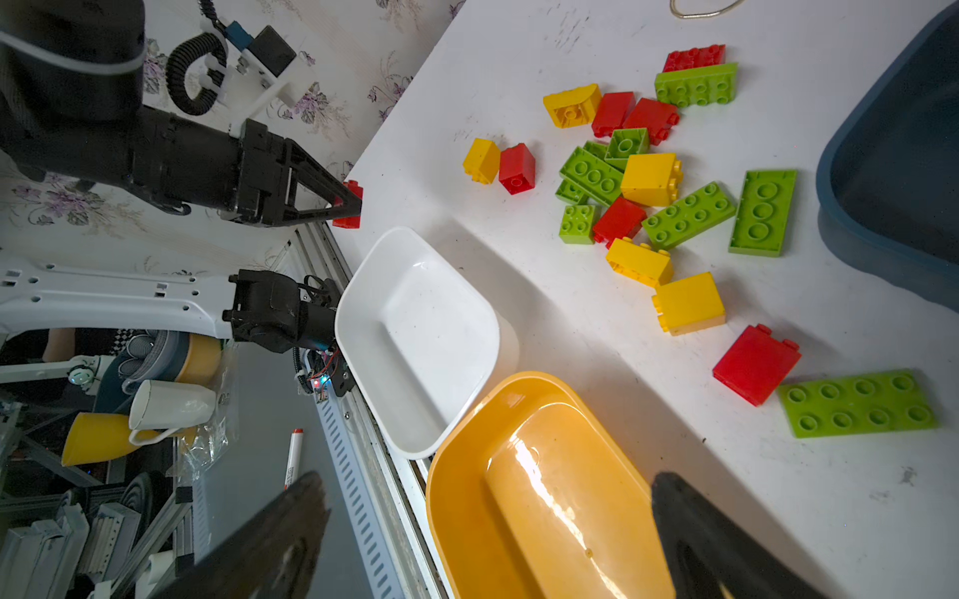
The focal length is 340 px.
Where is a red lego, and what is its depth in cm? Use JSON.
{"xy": [757, 363], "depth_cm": 21.8}
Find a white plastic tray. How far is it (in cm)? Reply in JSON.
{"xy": [427, 344], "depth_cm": 42.0}
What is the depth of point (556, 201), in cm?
37.9
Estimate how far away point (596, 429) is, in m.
0.228
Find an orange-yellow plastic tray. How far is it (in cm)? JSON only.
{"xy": [537, 495], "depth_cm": 29.8}
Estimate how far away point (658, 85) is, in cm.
31.8
